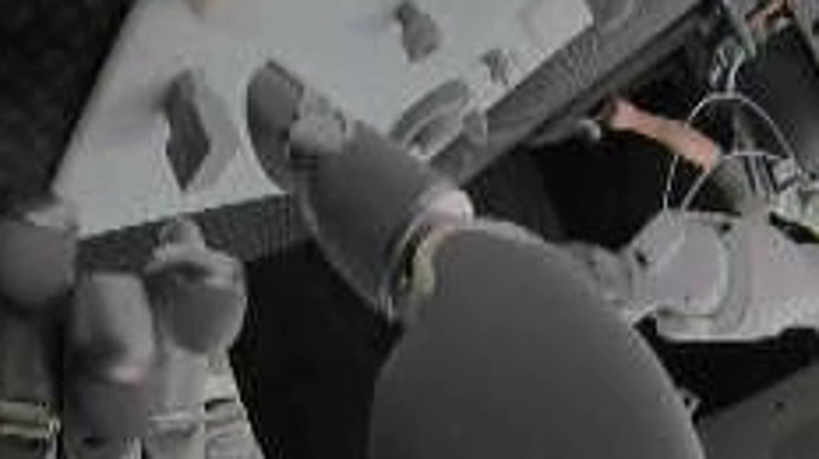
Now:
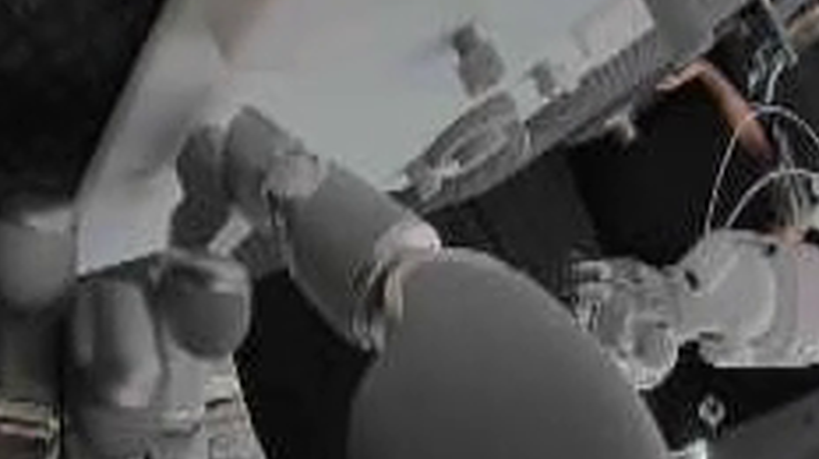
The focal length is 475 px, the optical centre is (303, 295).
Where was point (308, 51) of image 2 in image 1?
[267, 16]
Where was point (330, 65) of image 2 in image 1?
[286, 31]
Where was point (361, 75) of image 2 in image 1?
[315, 43]
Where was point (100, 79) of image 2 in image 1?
[88, 43]
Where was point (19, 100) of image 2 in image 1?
[18, 58]
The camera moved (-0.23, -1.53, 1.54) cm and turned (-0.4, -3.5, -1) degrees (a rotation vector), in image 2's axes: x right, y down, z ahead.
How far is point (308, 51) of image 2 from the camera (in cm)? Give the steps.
In image 1: (267, 16)
Lens distortion: too large to triangulate
Depth by eye ≈ 9.7 cm
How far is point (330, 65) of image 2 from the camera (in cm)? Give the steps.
In image 1: (286, 31)
Lens distortion: too large to triangulate
Depth by eye ≈ 10.6 cm
